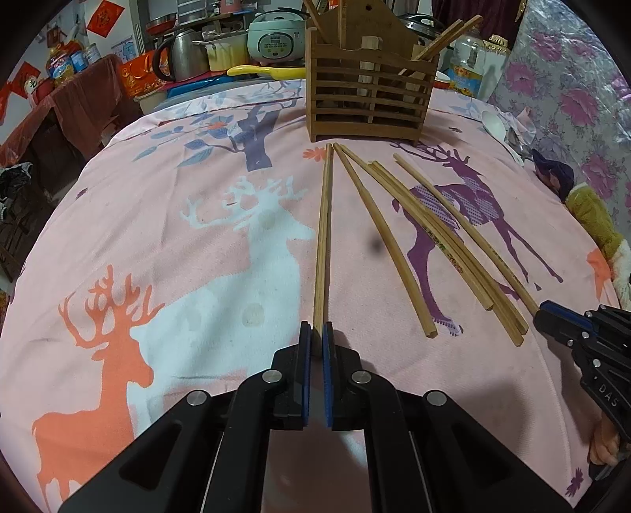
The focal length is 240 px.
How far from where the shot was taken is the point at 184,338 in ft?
0.39

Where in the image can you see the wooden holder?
(370, 99)

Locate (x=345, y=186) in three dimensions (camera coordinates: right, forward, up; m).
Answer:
(0.024, 0.198, 0.070)

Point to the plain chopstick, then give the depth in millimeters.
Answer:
(323, 232), 167 millimeters

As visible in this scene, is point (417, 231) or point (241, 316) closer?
point (241, 316)

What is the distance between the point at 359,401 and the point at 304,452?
0.05 meters

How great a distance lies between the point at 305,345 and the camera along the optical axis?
9.8 cm

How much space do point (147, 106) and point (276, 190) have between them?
1.93 meters

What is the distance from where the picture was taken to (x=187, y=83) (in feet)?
1.91

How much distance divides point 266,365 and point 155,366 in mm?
66

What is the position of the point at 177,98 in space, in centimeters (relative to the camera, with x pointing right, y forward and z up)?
(-39.8, 48.1, 48.5)

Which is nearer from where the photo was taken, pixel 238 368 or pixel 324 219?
pixel 238 368

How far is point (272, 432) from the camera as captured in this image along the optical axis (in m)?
0.10

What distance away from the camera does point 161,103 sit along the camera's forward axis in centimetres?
49.4

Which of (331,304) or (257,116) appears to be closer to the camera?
(331,304)

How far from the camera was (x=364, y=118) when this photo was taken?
24.1 cm

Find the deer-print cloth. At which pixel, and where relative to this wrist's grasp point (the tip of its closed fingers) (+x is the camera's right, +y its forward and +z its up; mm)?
(158, 237), offset (-122, 27, 59)

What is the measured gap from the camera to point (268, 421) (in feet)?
0.21

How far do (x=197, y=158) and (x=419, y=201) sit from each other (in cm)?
22.6

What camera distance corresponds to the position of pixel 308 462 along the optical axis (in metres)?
0.09
